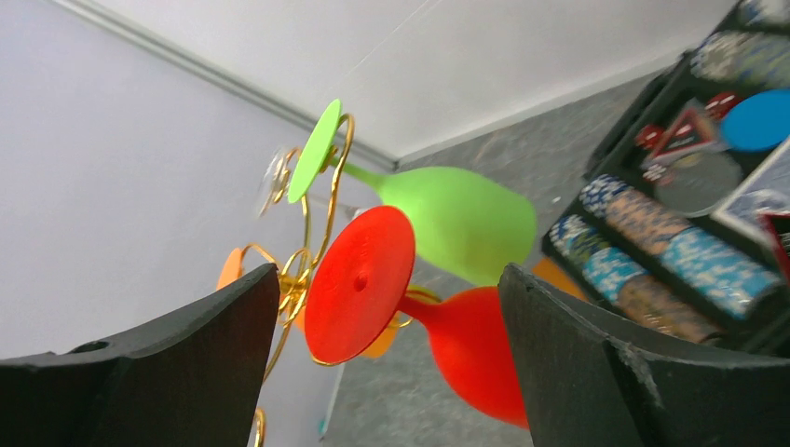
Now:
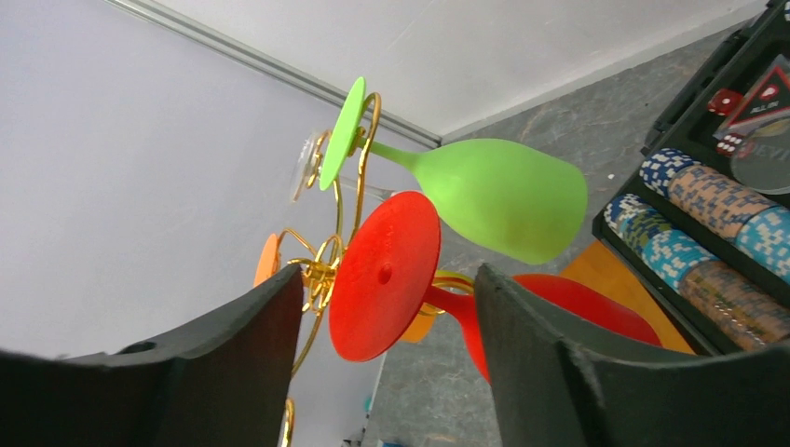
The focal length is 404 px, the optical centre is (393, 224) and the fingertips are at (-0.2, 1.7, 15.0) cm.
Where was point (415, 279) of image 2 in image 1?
[390, 287]
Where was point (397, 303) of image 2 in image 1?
[373, 309]
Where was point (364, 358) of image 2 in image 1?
[340, 360]
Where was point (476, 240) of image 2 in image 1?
[432, 260]
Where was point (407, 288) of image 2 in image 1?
[383, 295]
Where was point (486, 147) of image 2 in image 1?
[445, 173]
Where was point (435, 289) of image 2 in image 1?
[407, 298]
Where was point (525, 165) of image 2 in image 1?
[481, 192]
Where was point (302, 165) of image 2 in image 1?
[269, 180]
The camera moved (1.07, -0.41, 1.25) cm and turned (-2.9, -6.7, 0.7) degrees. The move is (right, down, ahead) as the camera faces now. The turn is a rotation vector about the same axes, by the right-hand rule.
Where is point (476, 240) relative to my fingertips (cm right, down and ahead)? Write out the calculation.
In image 1: (432, 260)
Lens distortion: small
With the camera's turn undone = (432, 260) rotated by (2.9, 6.7, -0.7) degrees = (481, 239)
Parallax in x = 481 - 476 = 5 px, too small to triangulate
Estimated depth ≈ 27.7 cm
Right of the camera = (x - centre x) * depth / focal length = (476 - 393) * 27.7 / 404 = 5.7 cm
Down from the camera = (y - centre y) * depth / focal length = (240 - 224) * 27.7 / 404 = 1.1 cm
Offset = (right, down, depth) - fingertips = (5.7, 1.1, 27.7) - (-0.2, 1.7, 15.0) = (5.9, -0.6, 12.7) cm
If I closed now, would that point be between the fingertips? no
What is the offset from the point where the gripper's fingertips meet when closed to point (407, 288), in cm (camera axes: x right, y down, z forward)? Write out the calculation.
In image 1: (383, 295)
Lens distortion: small
With the camera's turn undone = (383, 295) rotated by (2.9, 6.7, -0.7) degrees = (431, 274)
Parallax in x = 431 - 407 = 24 px
Pixels from centre = 431 - 393 = 38 px
Depth = (focal length * move right - pixels from centre * move ahead) / parallax = (404 * 1.07 - 38 * 1.25) / 24 = (432.28 - 47.5) / 24 = 384.78 / 24 = 16.0 cm
Right of the camera = (x - centre x) * depth / focal length = (407 - 393) * 16.0 / 404 = 0.6 cm
Down from the camera = (y - centre y) * depth / focal length = (288 - 224) * 16.0 / 404 = 2.5 cm
Offset = (right, down, depth) - fingertips = (0.6, 2.5, 16.0) - (-0.2, 1.7, 15.0) = (0.8, 0.8, 1.0) cm
If I closed now, would that point be between the fingertips? maybe
